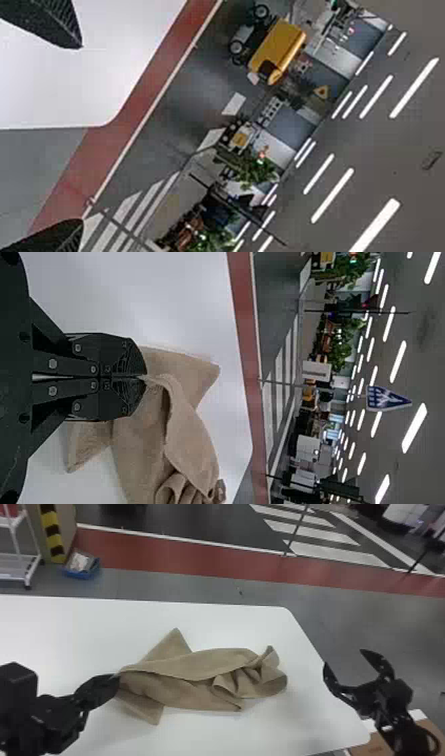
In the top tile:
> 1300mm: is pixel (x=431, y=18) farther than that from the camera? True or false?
True
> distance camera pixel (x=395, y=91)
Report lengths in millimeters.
7261mm
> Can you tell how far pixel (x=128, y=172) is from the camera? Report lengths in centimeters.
377.8cm
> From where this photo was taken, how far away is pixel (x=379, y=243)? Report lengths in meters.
3.617m
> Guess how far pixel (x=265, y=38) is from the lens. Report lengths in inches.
161.0in
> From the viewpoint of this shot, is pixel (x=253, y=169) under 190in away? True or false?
False
